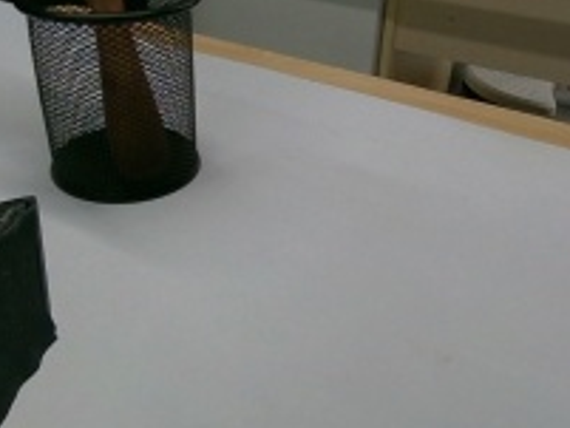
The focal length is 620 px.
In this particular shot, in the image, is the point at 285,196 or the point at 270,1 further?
the point at 270,1

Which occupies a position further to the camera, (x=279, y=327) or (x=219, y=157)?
(x=219, y=157)

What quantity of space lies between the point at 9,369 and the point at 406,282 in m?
0.215

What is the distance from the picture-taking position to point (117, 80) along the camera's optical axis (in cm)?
28.8

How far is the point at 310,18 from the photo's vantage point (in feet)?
5.205

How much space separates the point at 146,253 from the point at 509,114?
1.063 ft

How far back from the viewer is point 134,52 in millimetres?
283

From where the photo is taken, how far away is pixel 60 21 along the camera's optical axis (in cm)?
26.7

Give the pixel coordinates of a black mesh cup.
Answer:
(123,86)

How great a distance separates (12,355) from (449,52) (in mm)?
1516

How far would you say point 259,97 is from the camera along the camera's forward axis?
449 millimetres

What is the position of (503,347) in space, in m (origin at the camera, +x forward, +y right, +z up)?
(0.245, 0.085, -0.052)

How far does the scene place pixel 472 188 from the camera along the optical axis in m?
0.350

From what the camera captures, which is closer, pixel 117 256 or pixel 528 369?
pixel 528 369

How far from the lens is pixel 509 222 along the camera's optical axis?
12.72 inches

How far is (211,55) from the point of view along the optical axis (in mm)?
568

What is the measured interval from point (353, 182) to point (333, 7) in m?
1.293

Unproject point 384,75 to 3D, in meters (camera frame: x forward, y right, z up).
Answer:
(1.566, 0.252, 0.356)
